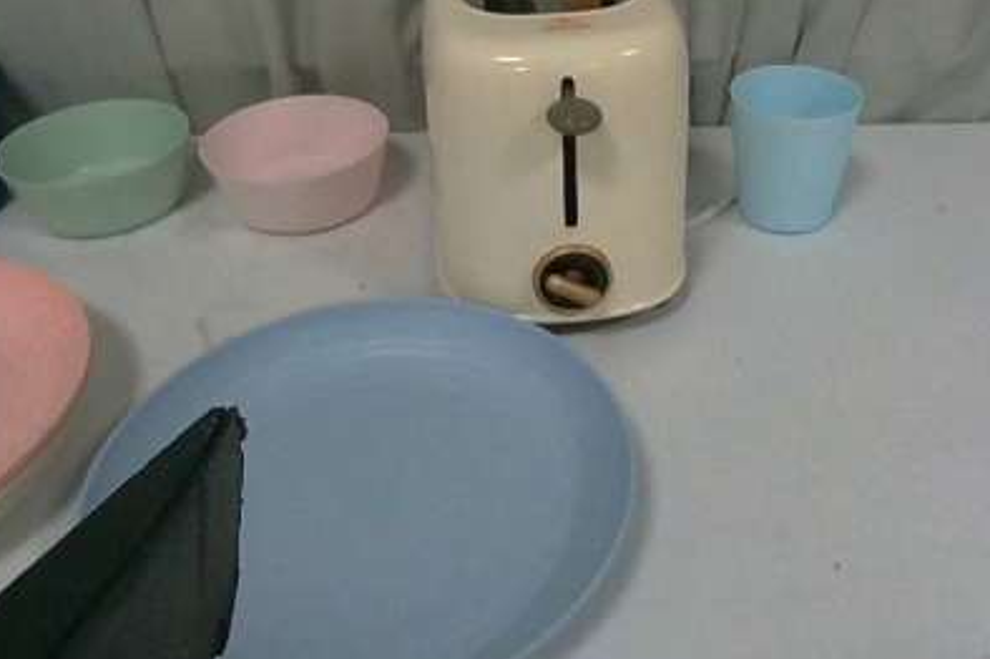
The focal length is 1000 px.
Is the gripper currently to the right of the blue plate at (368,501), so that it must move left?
yes

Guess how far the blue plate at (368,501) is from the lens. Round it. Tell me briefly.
Around 0.43 metres.

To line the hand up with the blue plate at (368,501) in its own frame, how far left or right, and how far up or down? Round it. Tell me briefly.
It's 0.08 metres left and 0.26 metres down.

